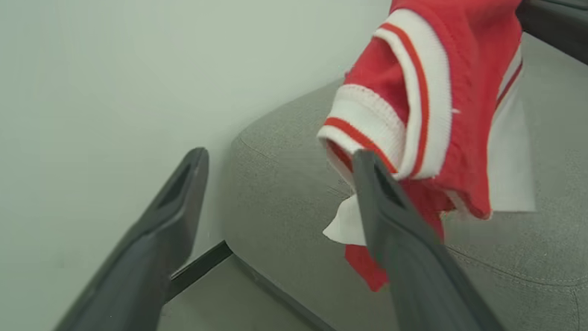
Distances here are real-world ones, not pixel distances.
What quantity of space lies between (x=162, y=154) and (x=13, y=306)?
0.286 metres

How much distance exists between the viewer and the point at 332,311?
1.735 feet

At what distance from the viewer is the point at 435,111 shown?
158 mm

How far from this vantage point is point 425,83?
0.159 metres

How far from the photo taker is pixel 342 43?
836 mm

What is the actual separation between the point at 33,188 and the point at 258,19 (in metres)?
0.432

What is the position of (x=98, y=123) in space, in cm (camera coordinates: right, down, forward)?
(-26.4, -5.7, 47.3)

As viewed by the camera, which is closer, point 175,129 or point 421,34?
point 421,34

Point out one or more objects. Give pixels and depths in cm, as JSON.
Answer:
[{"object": "seat", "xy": [548, 235], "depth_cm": 39.7}, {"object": "jersey", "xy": [443, 57], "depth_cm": 16.1}]

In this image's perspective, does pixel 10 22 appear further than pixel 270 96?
No

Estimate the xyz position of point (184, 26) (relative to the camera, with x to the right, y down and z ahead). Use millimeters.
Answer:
(-162, -206, 519)

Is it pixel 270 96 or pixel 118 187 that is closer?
pixel 118 187

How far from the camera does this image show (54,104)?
421 mm

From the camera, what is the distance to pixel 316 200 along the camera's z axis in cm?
48.8

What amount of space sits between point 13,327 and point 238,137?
418mm

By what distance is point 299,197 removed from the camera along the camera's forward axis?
0.502 metres

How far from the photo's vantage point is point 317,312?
0.552 meters

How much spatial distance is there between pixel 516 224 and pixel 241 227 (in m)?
0.383
